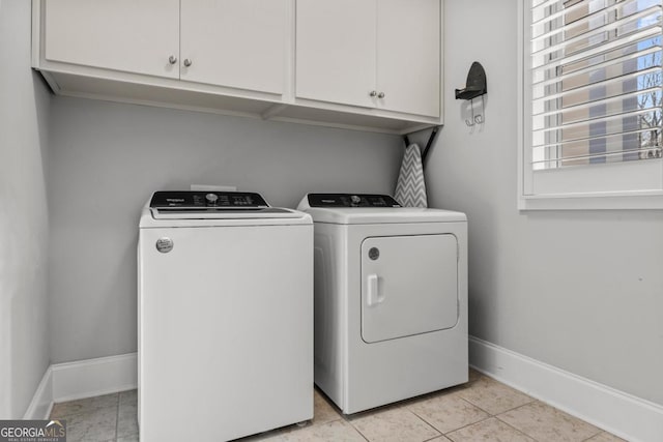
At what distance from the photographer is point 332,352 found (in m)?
1.73

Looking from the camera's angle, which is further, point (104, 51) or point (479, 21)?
point (479, 21)

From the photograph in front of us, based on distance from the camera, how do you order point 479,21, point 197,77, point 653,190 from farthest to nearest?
point 479,21 > point 197,77 > point 653,190

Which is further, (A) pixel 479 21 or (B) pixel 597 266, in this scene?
(A) pixel 479 21

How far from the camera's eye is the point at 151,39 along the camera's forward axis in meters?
1.60

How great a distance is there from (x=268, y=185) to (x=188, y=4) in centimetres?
92

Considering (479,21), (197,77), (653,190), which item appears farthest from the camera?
(479,21)

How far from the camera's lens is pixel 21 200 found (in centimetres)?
132

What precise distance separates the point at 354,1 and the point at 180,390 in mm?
1906

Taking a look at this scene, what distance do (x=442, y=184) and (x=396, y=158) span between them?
40cm

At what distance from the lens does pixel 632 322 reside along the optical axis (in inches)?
58.8

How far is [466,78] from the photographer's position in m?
2.16

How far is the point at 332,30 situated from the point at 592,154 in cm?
127

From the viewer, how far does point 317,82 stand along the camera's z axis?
1921 millimetres

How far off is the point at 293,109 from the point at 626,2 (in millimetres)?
1404

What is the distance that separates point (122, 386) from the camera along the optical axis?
191cm

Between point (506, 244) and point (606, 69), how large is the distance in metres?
0.84

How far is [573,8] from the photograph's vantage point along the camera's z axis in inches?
63.6

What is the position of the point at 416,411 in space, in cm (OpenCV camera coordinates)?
(37, 82, 172)

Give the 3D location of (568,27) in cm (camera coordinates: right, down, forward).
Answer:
(96, -78, 162)

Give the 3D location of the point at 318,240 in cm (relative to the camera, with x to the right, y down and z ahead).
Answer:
(-6, 9, 183)

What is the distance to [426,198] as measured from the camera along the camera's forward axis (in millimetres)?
2391

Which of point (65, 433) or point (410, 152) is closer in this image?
point (65, 433)
